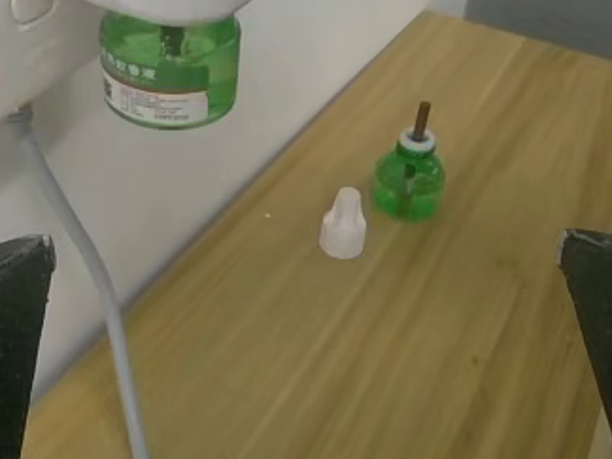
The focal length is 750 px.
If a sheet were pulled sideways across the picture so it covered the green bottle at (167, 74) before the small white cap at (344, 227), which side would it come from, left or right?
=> Left
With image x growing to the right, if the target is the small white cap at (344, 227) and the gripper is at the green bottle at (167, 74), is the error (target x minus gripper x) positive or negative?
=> Positive
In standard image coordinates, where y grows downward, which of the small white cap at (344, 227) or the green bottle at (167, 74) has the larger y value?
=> The small white cap
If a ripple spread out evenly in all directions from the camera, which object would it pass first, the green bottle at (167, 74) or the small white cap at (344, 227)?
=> The green bottle
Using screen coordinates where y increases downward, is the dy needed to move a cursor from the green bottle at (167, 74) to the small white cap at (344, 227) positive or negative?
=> Positive
